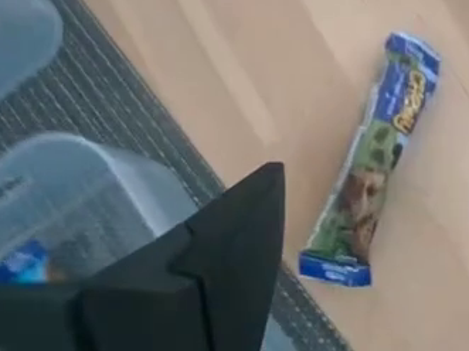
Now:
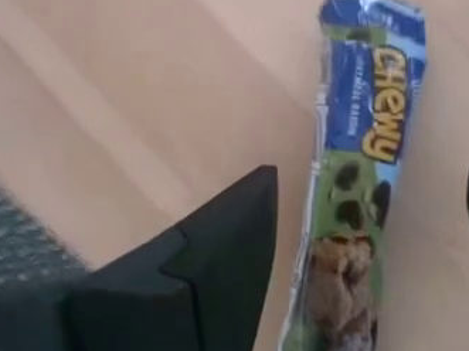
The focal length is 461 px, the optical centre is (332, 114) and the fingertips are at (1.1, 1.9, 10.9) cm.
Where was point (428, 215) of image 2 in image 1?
[418, 173]
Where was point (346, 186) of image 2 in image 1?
[379, 140]
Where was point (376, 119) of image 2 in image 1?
[403, 109]
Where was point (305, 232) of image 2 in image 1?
[349, 162]
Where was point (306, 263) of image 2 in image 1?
[346, 179]
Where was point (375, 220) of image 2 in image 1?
[390, 164]
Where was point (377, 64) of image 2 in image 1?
[410, 79]
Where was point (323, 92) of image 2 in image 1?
[377, 87]
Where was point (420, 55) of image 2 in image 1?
[433, 80]
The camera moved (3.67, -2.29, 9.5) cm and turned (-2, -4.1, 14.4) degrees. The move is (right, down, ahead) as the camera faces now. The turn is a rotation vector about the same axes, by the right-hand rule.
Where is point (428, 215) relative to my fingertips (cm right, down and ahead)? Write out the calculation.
In image 1: (418, 173)
Lens distortion: small
Corrected for the turn = (418, 173) rotated by (2, 4.1, -14.4) degrees = (462, 130)
Disparity in y = 130 − 215 = -85 px
Pixels from centre = 130 − 114 = 16 px
Depth = (focal length × move down − pixels from centre × move ahead) ÷ disparity = (461 × (-2.29) − 16 × 9.5) ÷ (-85) = (-1055.69 − 152) ÷ (-85) = -1207.69 ÷ (-85) = 14.2 cm
Right of the camera = (x − centre x) × depth ÷ focal length = (428 − 332) × 14.2 ÷ 461 = 3.0 cm
Down from the camera = (y − centre y) × depth ÷ focal length = (215 − 114) × 14.2 ÷ 461 = 3.1 cm
Offset = (right, down, depth) − fingertips = (3.0, 3.1, 14.2) − (1.1, 1.9, 10.9) = (1.9, 1.2, 3.3) cm
Between the fingers? no
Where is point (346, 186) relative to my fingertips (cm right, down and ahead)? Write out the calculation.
In image 1: (379, 140)
Lens distortion: small
Corrected for the turn = (379, 140) rotated by (2, 4.1, -14.4) degrees = (415, 107)
Disparity in y = 107 − 186 = -79 px
Pixels from centre = 107 − 114 = -7 px
Depth = (focal length × move down − pixels from centre × move ahead) ÷ disparity = (461 × (-2.29) − (-7) × 9.5) ÷ (-79) = (-1055.69 − (-66.5)) ÷ (-79) = -989.19 ÷ (-79) = 12.5 cm
Right of the camera = (x − centre x) × depth ÷ focal length = (346 − 332) × 12.5 ÷ 461 = 0.4 cm
Down from the camera = (y − centre y) × depth ÷ focal length = (186 − 114) × 12.5 ÷ 461 = 2.0 cm
Offset = (right, down, depth) − fingertips = (0.4, 2.0, 12.5) − (1.1, 1.9, 10.9) = (-0.7, 0.1, 1.6) cm
Between the fingers? no
